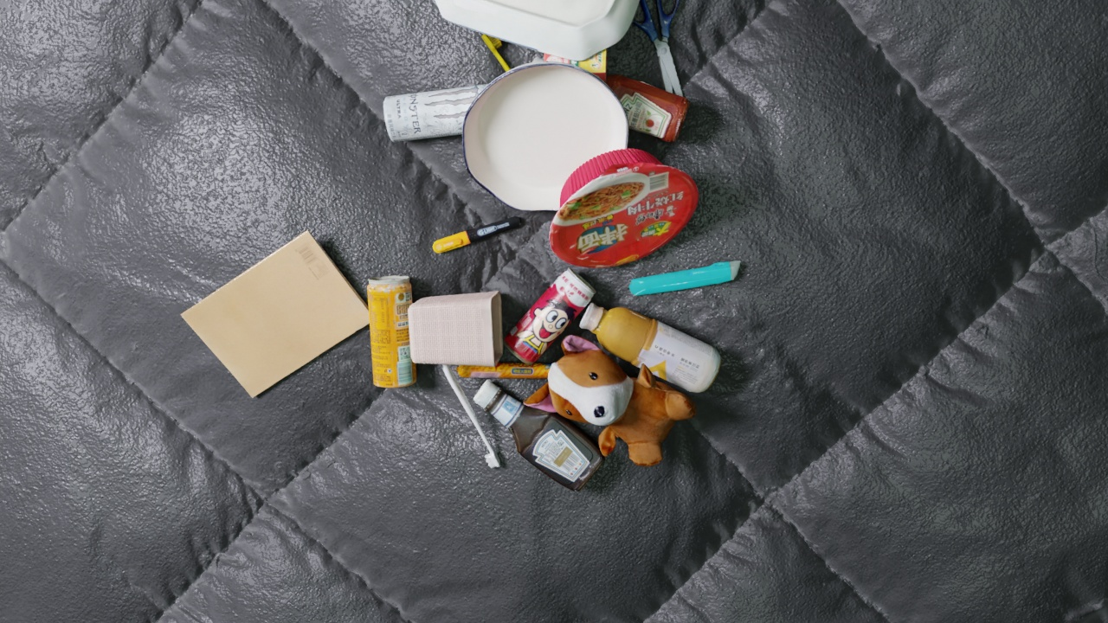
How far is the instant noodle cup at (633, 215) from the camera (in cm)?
98.9
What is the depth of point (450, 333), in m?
1.004
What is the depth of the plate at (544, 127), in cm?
98.2
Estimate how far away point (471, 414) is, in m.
1.075
